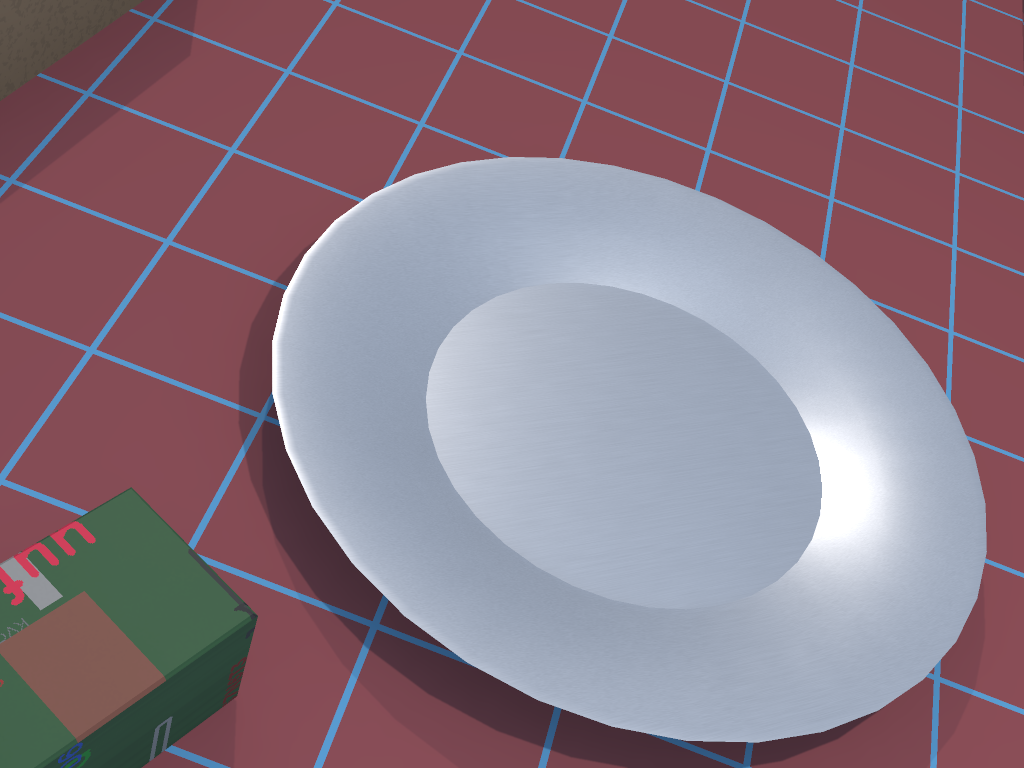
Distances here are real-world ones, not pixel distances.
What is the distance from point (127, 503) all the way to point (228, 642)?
0.041 meters

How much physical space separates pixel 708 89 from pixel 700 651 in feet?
0.917

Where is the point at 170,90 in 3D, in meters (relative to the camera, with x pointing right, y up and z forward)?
(-0.117, 0.101, 0.482)

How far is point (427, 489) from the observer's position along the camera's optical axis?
38.7 centimetres

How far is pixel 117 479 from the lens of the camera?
37.1 centimetres

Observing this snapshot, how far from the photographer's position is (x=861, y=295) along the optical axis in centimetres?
48.2

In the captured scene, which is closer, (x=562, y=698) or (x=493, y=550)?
(x=562, y=698)

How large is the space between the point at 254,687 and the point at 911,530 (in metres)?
0.201

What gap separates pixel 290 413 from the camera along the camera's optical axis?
379 millimetres

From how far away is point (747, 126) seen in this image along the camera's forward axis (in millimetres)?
564

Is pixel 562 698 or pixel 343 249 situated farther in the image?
pixel 343 249

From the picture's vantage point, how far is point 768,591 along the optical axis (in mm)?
400

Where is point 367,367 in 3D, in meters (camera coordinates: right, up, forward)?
(-0.042, 0.005, 0.407)

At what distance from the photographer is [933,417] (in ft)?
1.483

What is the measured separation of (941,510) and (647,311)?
0.113 metres

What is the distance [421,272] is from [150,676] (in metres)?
0.180

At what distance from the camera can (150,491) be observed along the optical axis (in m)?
0.371

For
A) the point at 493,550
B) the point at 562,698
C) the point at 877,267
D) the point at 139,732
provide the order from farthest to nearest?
the point at 877,267
the point at 493,550
the point at 562,698
the point at 139,732

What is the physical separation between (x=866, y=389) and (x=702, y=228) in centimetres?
8.0

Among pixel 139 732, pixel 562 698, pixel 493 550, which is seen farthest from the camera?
pixel 493 550

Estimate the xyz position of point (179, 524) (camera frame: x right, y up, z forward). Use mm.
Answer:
(-87, -37, 367)

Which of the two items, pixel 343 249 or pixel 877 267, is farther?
pixel 877 267

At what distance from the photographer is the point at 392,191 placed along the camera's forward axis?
0.451 meters
